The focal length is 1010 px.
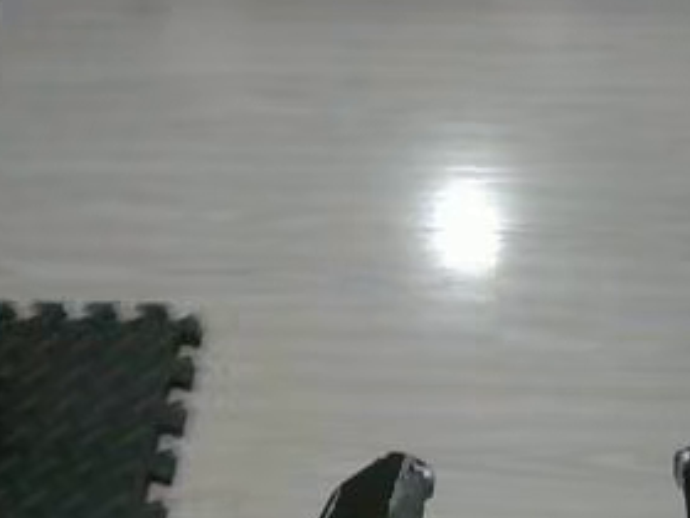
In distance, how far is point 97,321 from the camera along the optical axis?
43.09 inches

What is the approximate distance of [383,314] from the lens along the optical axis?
1.018 metres

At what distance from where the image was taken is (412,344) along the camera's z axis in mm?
988

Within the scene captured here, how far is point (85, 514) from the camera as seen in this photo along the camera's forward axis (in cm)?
94.2

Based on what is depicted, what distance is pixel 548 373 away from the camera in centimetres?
94.7

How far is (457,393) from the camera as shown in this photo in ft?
3.090

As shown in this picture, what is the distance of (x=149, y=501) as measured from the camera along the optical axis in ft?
3.103

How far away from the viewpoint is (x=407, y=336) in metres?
0.994

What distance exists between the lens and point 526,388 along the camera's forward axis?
0.936 metres
